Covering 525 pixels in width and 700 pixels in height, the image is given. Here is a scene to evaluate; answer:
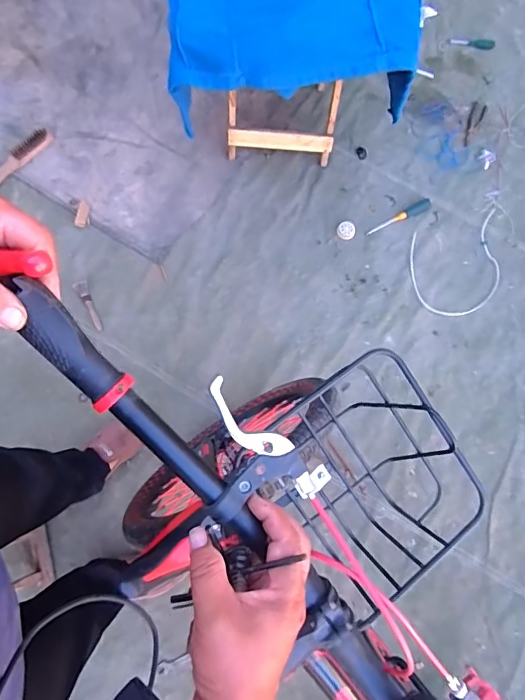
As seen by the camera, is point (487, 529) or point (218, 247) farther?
point (218, 247)

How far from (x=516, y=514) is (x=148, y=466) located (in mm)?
944

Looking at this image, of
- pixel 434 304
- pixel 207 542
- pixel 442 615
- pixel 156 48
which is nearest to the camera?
pixel 207 542

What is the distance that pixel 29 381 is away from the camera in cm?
123.6

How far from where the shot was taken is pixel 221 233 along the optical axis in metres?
1.317

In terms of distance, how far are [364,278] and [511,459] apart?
24.30 inches

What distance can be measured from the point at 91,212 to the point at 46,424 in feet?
2.047

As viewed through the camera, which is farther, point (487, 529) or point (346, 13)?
point (487, 529)

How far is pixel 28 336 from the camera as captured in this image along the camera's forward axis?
308 mm

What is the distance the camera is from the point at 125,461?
1.159m

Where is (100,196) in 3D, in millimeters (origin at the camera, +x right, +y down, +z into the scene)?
(-485, -460, 1361)

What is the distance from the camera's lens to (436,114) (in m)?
1.382

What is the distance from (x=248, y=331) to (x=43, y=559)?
2.499ft

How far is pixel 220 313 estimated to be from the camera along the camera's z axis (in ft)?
4.204

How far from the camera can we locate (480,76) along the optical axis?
1388mm

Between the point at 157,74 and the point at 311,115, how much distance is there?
0.493 metres

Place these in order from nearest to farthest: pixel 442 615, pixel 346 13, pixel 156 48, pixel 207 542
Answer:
pixel 207 542, pixel 346 13, pixel 442 615, pixel 156 48

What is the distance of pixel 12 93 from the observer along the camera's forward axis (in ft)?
4.625

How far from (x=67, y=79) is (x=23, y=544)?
4.507ft

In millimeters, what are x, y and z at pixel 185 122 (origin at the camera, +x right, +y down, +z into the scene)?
(-183, -544, 1088)

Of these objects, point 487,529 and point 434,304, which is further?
point 434,304

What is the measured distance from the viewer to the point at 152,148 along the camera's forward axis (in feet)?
4.518

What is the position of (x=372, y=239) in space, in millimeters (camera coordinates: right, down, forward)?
(319, -321, 1321)
